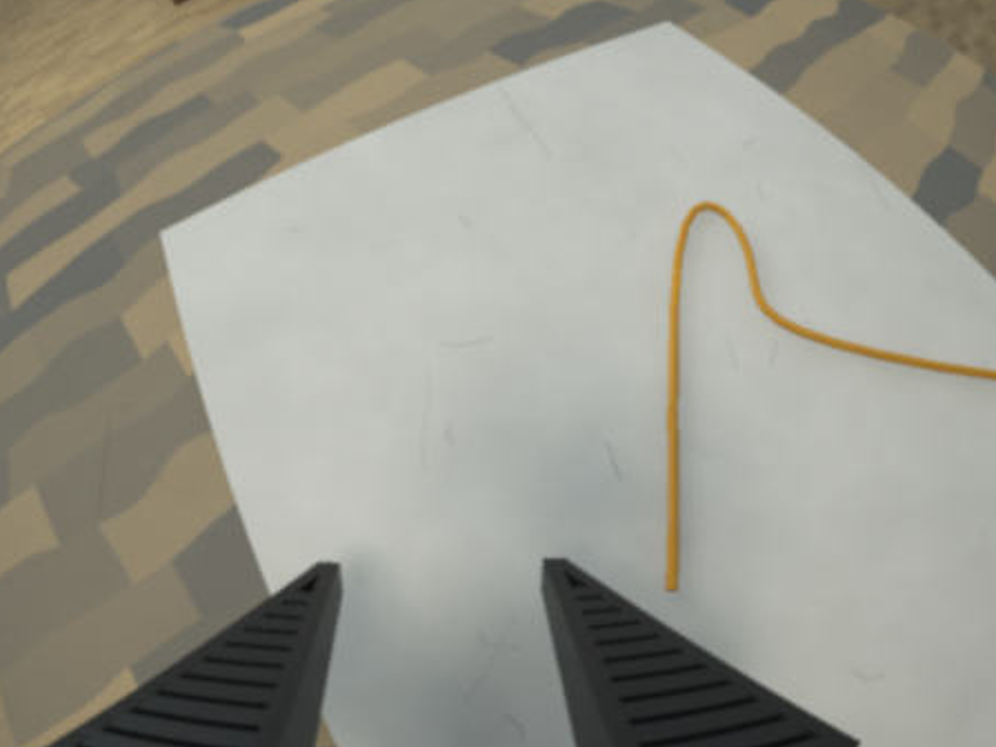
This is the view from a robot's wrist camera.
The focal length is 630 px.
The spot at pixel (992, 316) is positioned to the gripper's right.
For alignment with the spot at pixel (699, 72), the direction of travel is right.
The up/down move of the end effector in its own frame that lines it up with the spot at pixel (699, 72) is 14.3 cm up.
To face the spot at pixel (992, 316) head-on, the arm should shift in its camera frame up.
